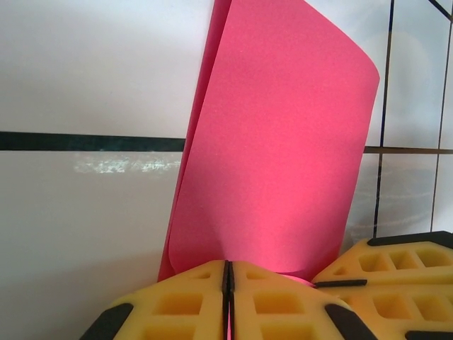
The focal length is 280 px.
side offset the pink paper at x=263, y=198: Right: 0.5 inches.
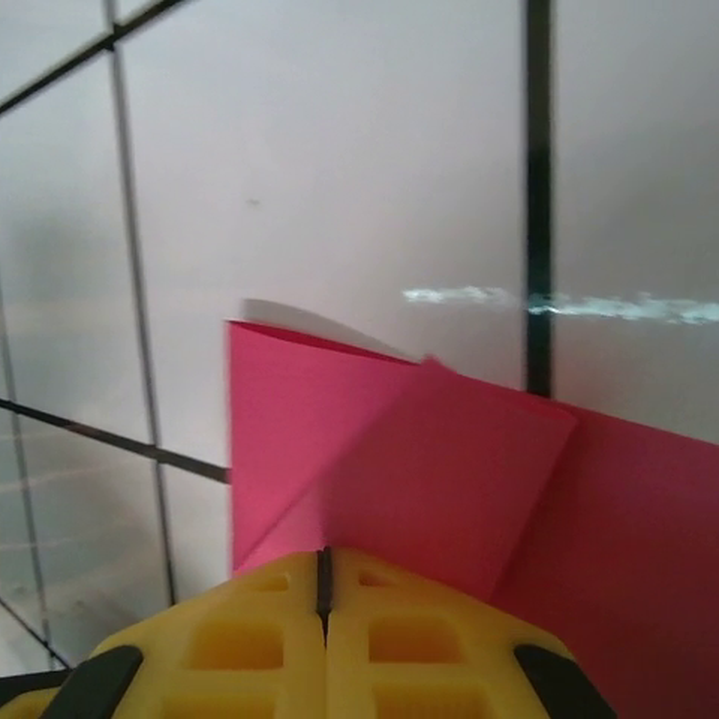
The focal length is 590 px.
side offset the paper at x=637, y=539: Right: 1.5 inches.
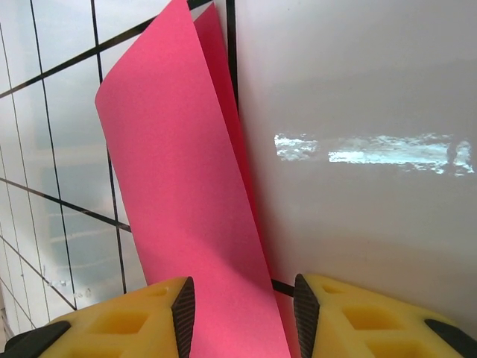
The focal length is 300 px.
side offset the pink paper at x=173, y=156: Left: 1.2 inches.
